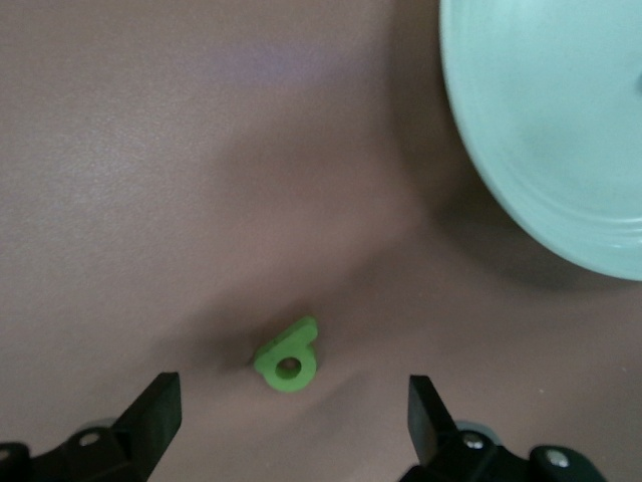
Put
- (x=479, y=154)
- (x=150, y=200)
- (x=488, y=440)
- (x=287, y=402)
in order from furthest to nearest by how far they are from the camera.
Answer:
(x=287, y=402), (x=150, y=200), (x=479, y=154), (x=488, y=440)

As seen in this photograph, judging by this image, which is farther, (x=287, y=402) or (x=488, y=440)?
(x=287, y=402)

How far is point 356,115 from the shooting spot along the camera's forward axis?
0.153 metres

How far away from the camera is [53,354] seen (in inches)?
6.55

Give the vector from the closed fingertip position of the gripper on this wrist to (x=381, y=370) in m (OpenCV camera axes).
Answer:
(0.038, 0.000, 0.017)

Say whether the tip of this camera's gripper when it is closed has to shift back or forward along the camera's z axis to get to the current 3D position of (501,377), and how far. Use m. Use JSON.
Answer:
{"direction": "forward", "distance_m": 0.024}

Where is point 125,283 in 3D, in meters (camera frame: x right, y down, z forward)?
(-0.083, 0.017, 0.162)

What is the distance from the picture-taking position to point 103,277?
0.161m

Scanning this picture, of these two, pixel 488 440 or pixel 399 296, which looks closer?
pixel 488 440

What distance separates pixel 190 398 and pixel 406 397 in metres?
0.101

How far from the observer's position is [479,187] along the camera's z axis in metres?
0.164

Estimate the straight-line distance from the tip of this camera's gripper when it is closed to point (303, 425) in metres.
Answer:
0.035

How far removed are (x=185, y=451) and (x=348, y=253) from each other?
0.402 feet

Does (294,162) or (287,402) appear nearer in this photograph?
(294,162)

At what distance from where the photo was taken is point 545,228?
5.71 inches

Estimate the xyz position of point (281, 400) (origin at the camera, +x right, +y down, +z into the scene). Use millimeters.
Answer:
(-20, 73, 181)

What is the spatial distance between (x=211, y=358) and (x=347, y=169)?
0.336ft

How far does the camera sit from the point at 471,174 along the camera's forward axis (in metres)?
0.162

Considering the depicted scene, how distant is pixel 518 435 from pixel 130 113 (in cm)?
23.2

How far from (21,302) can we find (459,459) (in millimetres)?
175

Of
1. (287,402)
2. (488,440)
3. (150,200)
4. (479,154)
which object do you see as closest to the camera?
(488,440)

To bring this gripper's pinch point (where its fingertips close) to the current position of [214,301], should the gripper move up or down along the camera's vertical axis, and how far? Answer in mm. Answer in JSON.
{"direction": "up", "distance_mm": 34}

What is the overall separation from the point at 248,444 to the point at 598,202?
0.191 metres

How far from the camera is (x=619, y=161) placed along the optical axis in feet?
0.528

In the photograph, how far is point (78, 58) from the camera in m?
0.141

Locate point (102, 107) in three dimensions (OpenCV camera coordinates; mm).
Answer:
(-84, -51, 146)

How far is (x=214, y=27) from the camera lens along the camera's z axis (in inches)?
5.61
